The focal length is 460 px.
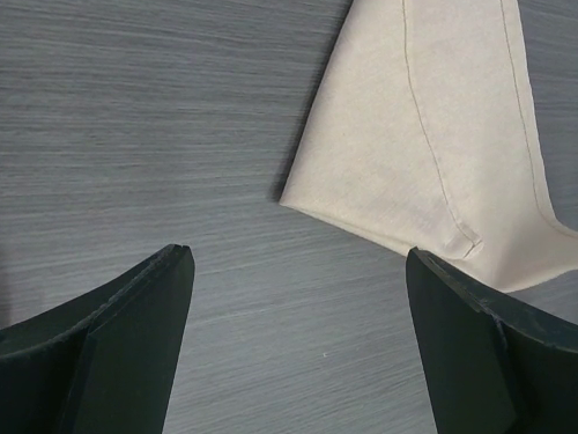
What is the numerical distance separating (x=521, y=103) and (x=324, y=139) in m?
0.267

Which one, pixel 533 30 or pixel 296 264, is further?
pixel 533 30

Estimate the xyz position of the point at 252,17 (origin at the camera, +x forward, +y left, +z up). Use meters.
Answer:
(0.323, 0.026, 0.144)

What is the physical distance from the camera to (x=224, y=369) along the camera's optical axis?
34.5cm

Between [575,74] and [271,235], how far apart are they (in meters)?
0.434

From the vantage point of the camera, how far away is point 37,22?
0.262m

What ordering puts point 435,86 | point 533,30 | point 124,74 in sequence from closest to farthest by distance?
point 124,74 → point 435,86 → point 533,30

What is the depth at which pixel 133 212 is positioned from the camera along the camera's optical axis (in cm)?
30.0

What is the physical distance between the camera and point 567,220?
53.9 centimetres

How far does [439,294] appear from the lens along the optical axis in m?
0.110

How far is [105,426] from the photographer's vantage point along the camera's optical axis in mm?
86

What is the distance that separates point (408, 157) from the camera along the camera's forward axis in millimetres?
402

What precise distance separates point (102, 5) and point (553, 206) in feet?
1.666

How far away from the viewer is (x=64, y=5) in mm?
267

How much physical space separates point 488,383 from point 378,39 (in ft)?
1.130

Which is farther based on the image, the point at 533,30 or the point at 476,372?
the point at 533,30

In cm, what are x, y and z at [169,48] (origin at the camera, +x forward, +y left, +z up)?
(29.9, 7.9, 11.2)

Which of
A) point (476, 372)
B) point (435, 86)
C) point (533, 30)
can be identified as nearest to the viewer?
point (476, 372)

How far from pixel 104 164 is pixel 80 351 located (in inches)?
9.24

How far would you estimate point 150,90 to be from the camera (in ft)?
0.972

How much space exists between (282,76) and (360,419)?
1.004ft

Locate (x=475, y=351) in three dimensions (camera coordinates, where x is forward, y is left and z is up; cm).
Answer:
(8.8, -3.7, -2.6)
